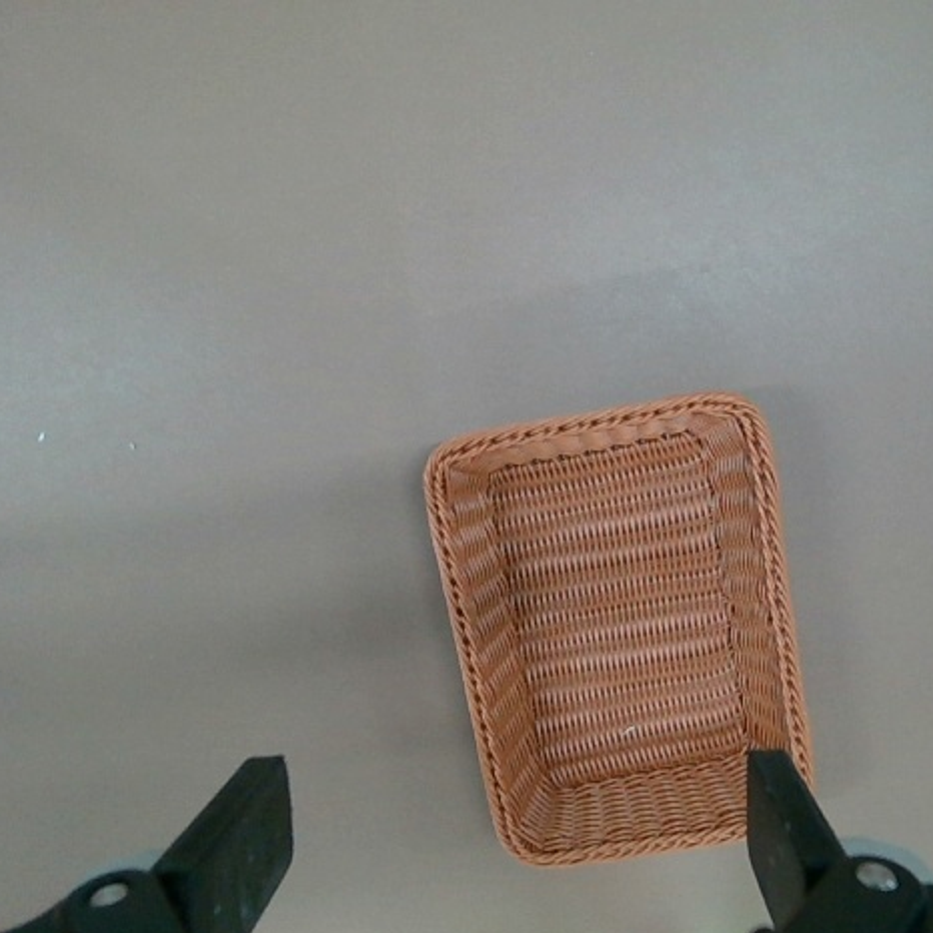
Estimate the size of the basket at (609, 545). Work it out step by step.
Physical size ≈ 33.2 cm
Edges: (588, 414), (663, 850)
Apparent size = √((663 − 588)² + (850 − 414)²) = 442 px
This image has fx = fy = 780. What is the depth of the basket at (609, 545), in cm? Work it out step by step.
Distance from the camera = focal length × physical size / apparent size = 780 × 33.2 / 442 = 58.6 cm
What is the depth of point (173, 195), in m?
0.576
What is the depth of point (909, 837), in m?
0.645
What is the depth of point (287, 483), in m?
0.612
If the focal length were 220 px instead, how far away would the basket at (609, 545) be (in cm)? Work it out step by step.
Distance from the camera = focal length × physical size / apparent size = 220 × 33.2 / 442 = 16.5 cm
